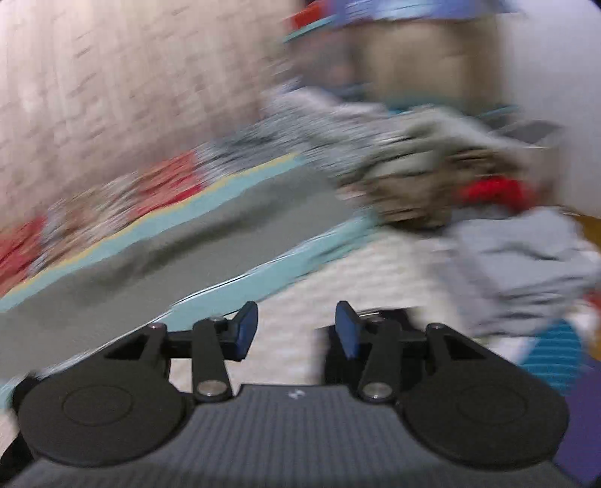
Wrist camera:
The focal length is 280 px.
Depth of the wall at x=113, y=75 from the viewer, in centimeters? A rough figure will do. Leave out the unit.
88
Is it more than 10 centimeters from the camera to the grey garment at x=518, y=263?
Yes
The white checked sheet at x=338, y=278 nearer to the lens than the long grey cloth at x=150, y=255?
Yes
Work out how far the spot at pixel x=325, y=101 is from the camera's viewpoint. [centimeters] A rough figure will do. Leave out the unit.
90
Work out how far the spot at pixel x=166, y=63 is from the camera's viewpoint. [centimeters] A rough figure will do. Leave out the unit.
97
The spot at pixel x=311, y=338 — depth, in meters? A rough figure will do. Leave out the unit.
0.35
